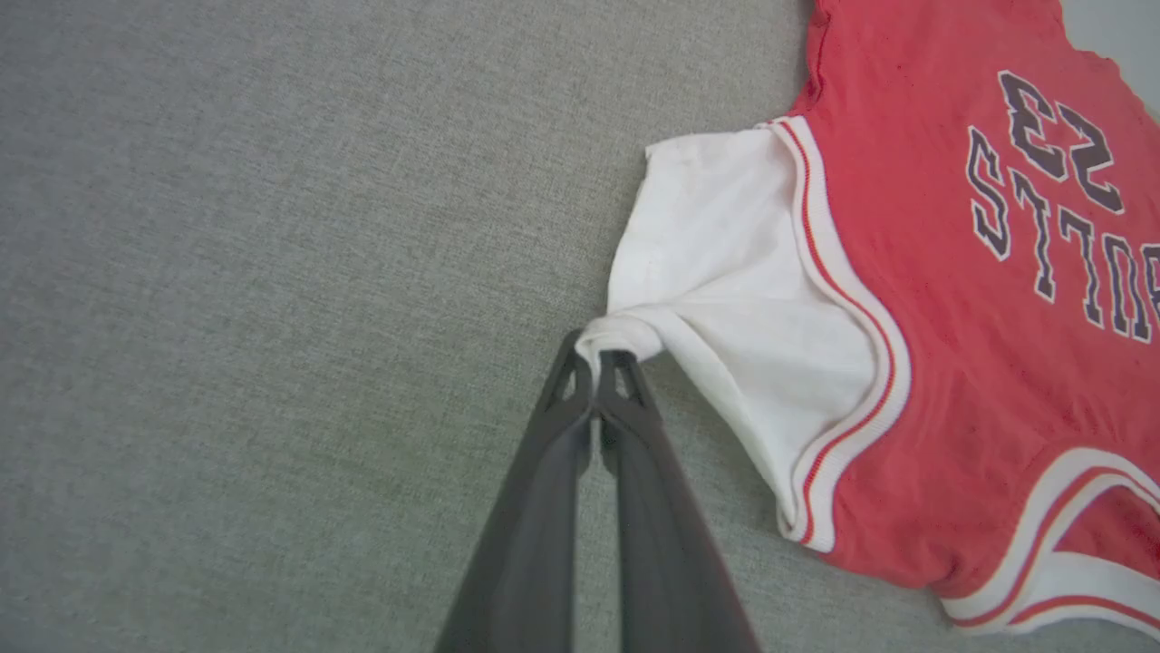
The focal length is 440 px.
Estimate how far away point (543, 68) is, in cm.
16.4
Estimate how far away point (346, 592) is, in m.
0.12
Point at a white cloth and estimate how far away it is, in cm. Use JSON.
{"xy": [714, 297], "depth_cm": 14.2}
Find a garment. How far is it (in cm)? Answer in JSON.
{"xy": [895, 300], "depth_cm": 15.9}
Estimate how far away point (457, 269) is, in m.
0.14
